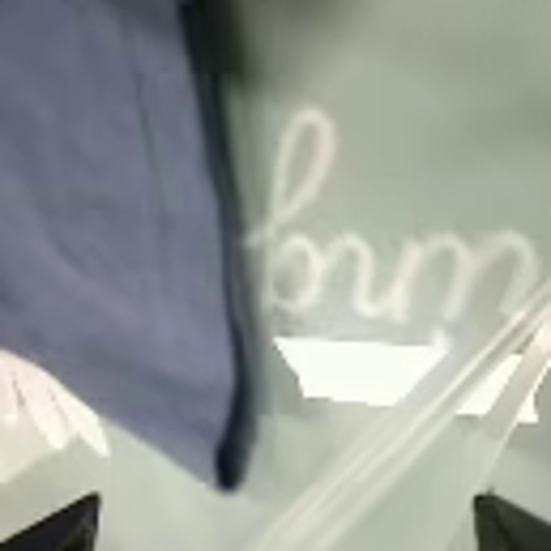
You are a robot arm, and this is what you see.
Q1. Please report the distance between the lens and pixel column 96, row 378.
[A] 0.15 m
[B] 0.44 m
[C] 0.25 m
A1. [C]

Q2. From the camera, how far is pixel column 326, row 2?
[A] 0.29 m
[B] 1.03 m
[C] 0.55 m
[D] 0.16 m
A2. [D]

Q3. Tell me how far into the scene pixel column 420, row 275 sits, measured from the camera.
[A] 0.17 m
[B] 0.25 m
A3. [A]

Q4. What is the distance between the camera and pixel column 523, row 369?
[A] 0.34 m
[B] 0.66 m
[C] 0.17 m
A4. [C]

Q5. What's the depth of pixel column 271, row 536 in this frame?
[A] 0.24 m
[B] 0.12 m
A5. [A]

